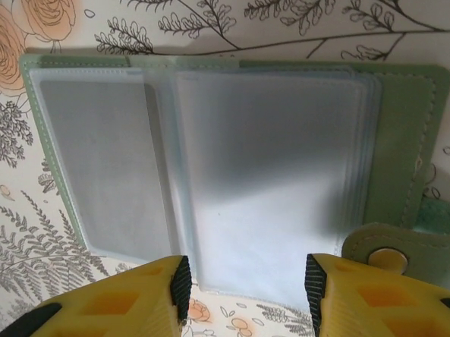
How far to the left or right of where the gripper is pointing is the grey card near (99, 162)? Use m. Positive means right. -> -0.063
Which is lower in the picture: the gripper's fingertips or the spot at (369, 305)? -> the spot at (369, 305)
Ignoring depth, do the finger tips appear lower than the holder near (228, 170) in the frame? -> yes
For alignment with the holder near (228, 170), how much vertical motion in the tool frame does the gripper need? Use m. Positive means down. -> -0.022
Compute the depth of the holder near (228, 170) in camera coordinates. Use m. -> 0.106
